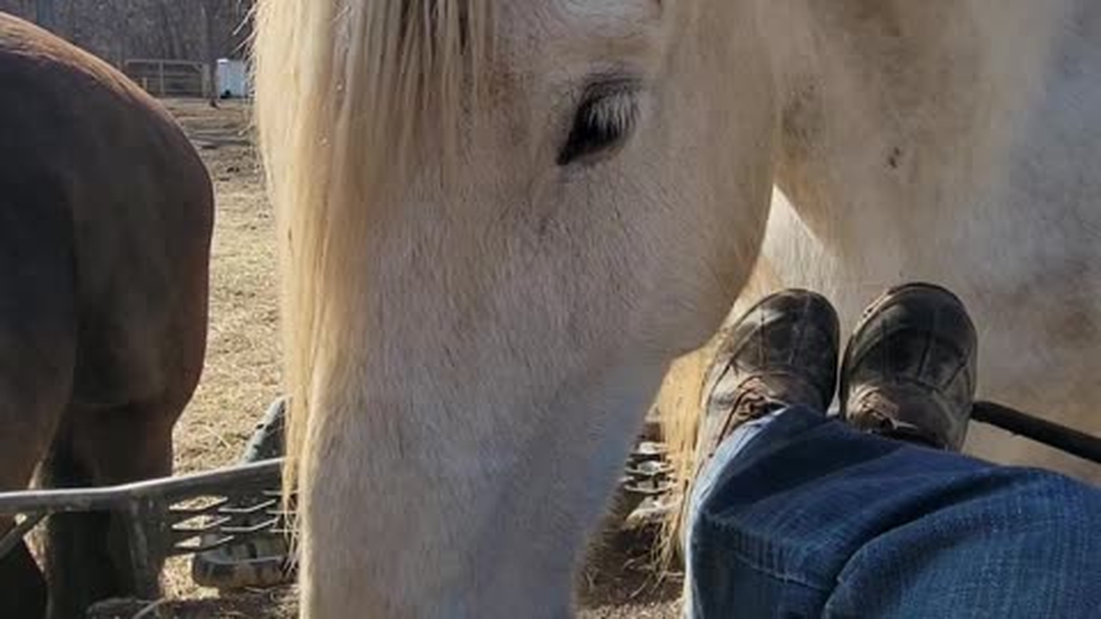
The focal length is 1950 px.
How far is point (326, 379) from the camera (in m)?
1.341
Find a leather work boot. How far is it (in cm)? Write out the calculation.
Position in the image: (771, 365)
Edges: (700, 464), (829, 303)
Apparent size = √((829 - 700)² + (464 - 303)²) = 206 px
Real size ≈ 17.0 cm
Distance = focal length · real size / apparent size = 1950 · 17.0 / 206 = 160.9 cm
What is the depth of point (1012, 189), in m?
1.688
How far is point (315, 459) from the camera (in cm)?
133.6
